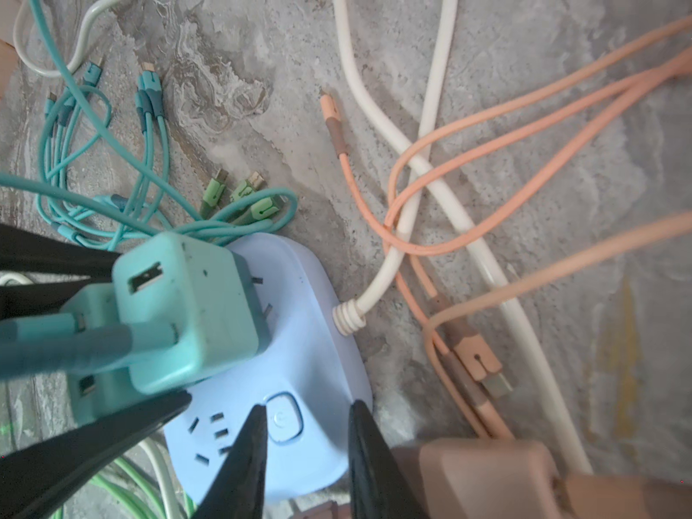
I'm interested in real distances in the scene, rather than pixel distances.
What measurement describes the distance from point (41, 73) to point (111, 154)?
0.133 m

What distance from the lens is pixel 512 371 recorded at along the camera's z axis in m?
0.119

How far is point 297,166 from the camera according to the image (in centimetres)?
15.0

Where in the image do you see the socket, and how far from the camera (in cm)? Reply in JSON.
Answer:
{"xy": [310, 315], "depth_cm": 11.0}

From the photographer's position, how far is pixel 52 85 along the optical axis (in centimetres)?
23.5

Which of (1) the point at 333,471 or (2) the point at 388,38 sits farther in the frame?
(2) the point at 388,38

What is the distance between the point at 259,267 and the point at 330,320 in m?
0.035

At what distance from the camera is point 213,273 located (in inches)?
3.49

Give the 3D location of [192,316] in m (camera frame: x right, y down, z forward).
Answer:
(-0.042, 0.015, 0.073)

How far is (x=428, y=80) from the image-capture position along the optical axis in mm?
134

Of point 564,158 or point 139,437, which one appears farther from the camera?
point 564,158

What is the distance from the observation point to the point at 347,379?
0.106 m

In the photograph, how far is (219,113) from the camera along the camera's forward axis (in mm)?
169

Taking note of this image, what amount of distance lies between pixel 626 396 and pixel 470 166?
0.088 metres

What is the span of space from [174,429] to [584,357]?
6.37 inches

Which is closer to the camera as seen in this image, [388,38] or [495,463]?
[495,463]

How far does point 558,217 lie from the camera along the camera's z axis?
11.8 cm

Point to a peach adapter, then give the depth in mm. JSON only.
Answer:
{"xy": [476, 476], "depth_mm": 88}

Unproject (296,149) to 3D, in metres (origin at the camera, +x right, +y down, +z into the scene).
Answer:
(-0.028, -0.055, 0.151)
